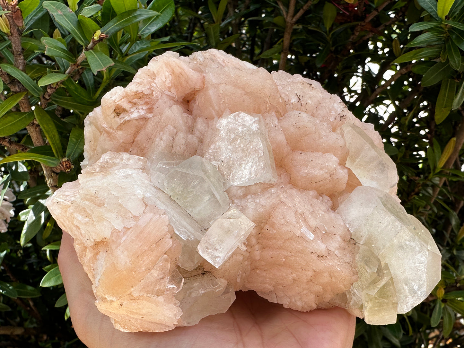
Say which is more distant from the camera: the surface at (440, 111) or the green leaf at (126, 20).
The surface at (440, 111)

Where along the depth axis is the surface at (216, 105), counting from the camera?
Approximately 42.6 cm

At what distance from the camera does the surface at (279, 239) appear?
Approximately 40.6 cm

